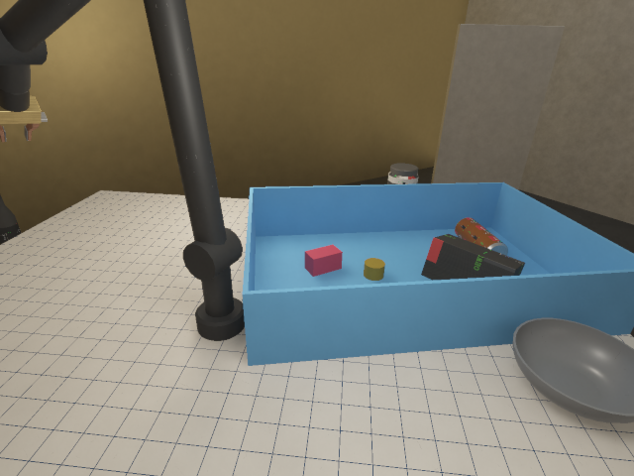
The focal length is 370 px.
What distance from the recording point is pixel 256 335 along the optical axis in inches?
19.31

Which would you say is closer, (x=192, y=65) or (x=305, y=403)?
(x=192, y=65)

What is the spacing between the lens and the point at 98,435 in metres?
0.416

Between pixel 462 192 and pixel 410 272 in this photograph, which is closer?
pixel 410 272

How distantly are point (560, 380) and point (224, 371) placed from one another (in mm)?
453

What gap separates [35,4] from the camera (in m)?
0.432

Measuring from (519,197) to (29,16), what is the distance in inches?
35.41

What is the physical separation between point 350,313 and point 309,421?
14.0cm

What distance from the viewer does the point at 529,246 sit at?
801 mm

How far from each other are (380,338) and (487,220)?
55.6cm

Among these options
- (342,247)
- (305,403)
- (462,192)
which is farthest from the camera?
(462,192)

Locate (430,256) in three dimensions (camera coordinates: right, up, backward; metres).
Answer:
(0.192, -0.031, -0.628)

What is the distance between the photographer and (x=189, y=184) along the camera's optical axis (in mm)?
463

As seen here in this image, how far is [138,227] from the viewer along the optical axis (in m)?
0.894

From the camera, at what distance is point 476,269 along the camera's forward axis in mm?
582

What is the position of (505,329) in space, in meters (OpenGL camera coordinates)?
(0.279, -0.136, -0.549)

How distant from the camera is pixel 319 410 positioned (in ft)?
1.486
